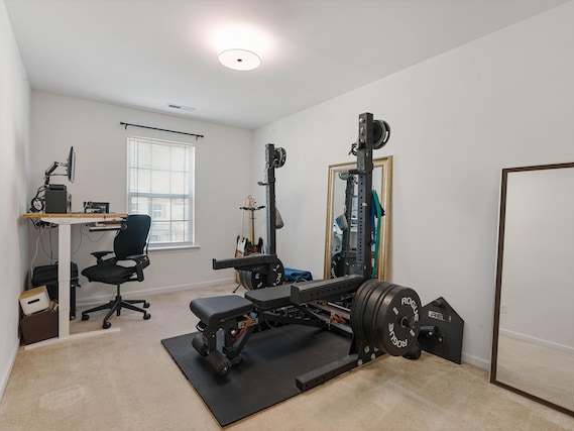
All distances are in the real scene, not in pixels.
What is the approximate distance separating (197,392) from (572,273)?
270 centimetres

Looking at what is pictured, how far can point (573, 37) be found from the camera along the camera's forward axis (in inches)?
83.3

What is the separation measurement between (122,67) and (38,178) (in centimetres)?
185

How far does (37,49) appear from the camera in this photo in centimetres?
260

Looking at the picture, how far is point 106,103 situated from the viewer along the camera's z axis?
394 centimetres

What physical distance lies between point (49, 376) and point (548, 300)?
3.70 m

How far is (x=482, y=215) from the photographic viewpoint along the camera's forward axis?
253 cm

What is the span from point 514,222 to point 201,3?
111 inches

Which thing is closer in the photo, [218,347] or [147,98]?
[218,347]

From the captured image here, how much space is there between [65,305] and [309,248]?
2.87 metres

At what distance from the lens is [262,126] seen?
517 centimetres

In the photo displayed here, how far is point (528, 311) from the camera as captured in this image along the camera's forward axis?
2280 mm

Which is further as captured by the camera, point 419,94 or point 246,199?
point 246,199

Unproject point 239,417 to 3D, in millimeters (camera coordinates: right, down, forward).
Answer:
(-293, 1232, 1785)

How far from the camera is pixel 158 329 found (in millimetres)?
3082

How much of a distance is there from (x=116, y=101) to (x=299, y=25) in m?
2.87

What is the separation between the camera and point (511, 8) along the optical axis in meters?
2.17

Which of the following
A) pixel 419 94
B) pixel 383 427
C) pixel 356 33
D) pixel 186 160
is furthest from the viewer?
pixel 186 160

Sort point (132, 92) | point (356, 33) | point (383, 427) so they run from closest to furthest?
point (383, 427) < point (356, 33) < point (132, 92)

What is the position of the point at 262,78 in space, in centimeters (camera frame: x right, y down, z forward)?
(-27, -151, 323)

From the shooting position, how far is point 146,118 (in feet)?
14.0

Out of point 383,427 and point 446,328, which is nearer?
point 383,427

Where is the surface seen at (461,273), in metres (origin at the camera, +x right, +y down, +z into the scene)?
(1.52, 0.50, 2.65)
